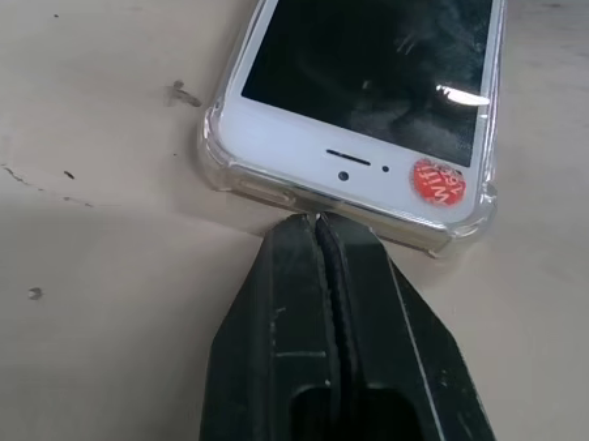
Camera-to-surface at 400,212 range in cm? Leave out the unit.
9.9
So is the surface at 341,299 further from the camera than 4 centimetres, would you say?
yes
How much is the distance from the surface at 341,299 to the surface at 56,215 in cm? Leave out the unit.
5.6
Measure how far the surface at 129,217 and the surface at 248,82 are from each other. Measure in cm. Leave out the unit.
3.6
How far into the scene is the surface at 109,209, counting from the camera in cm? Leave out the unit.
9.5
